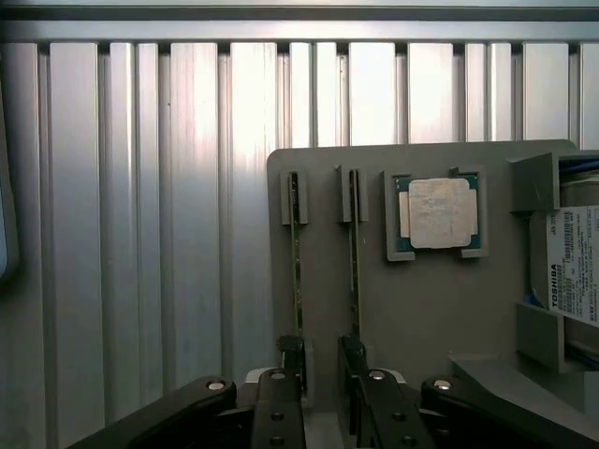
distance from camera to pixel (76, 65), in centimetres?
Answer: 24.2 centimetres
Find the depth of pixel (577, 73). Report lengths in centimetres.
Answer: 25.4 centimetres
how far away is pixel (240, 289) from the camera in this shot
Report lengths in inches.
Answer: 9.6 inches
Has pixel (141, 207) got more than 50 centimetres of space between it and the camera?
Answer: no
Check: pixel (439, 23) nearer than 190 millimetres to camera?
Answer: no
